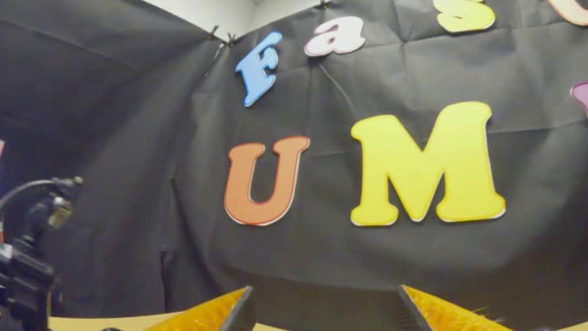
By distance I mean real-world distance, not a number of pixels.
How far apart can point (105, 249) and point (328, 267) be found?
35.03 inches

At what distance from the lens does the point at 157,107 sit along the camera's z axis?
1.158 meters

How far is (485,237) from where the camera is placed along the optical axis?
43.7cm

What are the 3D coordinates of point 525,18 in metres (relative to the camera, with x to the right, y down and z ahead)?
(0.671, -0.516, 0.492)

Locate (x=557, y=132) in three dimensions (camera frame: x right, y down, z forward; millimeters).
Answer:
(555, -85, 386)

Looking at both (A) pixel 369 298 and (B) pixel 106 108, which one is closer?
(A) pixel 369 298

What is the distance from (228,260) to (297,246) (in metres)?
0.257

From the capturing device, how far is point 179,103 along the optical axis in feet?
3.990

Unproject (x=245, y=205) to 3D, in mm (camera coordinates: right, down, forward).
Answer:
(-151, 139, 839)

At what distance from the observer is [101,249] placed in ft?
2.829

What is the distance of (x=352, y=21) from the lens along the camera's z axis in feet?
2.980

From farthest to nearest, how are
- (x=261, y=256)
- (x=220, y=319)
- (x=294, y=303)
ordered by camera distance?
(x=261, y=256) → (x=294, y=303) → (x=220, y=319)

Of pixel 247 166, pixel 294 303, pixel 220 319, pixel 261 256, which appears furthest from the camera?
pixel 247 166

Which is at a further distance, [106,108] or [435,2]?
[106,108]

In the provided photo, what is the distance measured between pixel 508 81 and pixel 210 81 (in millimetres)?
1248

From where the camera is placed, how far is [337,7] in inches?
39.24

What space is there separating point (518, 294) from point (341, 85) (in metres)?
0.789

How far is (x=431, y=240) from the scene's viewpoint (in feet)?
1.662

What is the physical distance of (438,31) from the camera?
68.0 cm

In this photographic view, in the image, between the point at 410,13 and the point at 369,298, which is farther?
the point at 410,13

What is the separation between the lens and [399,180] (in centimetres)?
60.1

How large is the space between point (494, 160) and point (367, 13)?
0.778m

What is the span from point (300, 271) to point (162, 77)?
1163mm
